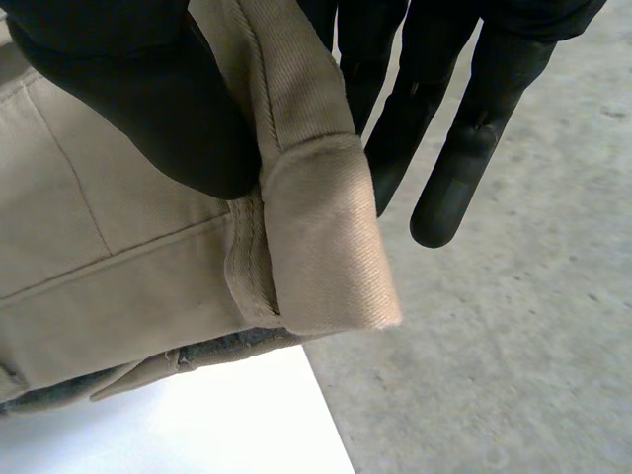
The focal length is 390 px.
Camera distance of the spot at [231, 402]?
=> 47.4 cm
Camera distance of the spot at [483, 249]?
=> 58.7 cm
Camera distance of the spot at [383, 226]?
=> 64.4 cm
Camera distance of the spot at [365, 433]?
=> 66.2 cm
